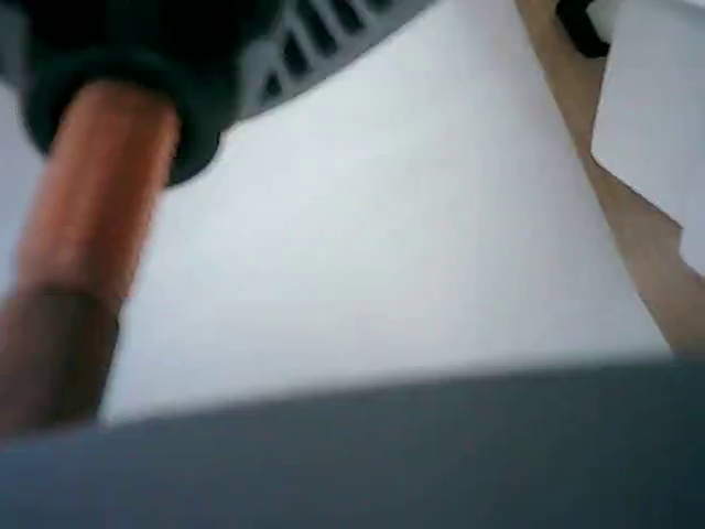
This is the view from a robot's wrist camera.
A string stretched from the spot at (197, 208) to the spot at (239, 274) would measure 5.7 cm.
The range from the camera to the spot at (239, 274) is 28.0 cm.
Between the spot at (261, 281) and the spot at (272, 162), the distance is 8.4 cm.
The distance from the camera to the spot at (197, 208) is 30.7 cm.
From where the picture was taken, the spot at (261, 281) is about 27.7 cm away.
